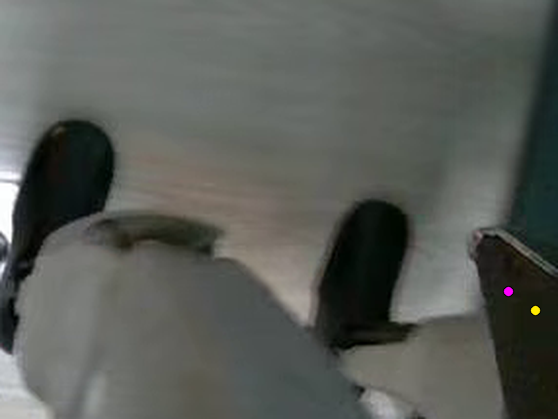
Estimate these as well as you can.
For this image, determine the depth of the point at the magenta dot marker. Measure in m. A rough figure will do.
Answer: 0.11 m.
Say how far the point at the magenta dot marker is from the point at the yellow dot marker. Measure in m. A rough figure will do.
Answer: 0.01 m.
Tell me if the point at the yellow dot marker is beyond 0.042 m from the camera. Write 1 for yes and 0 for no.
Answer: 1
